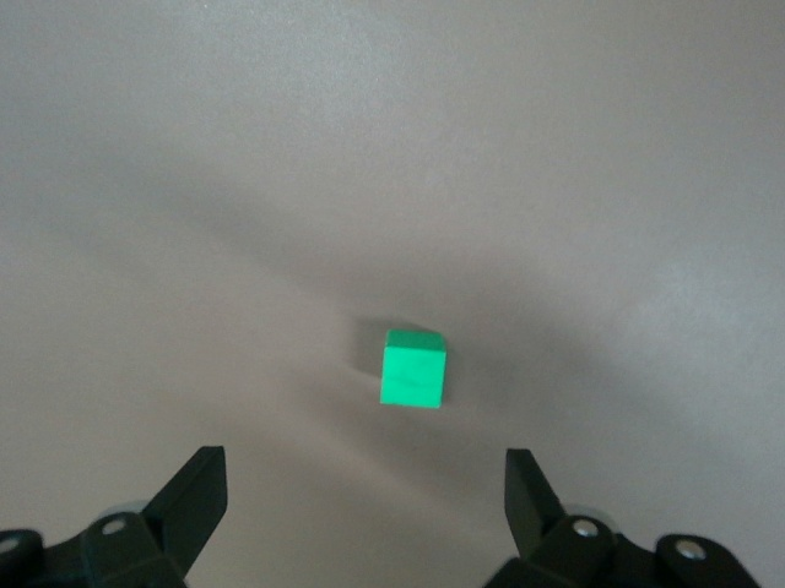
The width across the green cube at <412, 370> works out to 33 millimeters.
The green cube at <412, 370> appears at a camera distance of 256 millimeters.
